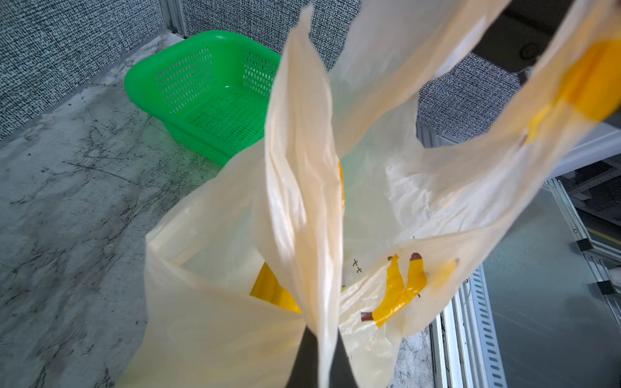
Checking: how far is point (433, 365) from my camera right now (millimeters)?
346 mm

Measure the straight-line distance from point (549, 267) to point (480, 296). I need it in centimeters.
28.1 cm

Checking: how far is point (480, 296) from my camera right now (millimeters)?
432 mm

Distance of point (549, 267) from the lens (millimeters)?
541 mm

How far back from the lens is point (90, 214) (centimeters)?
29.7 cm

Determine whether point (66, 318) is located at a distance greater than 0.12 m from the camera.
yes

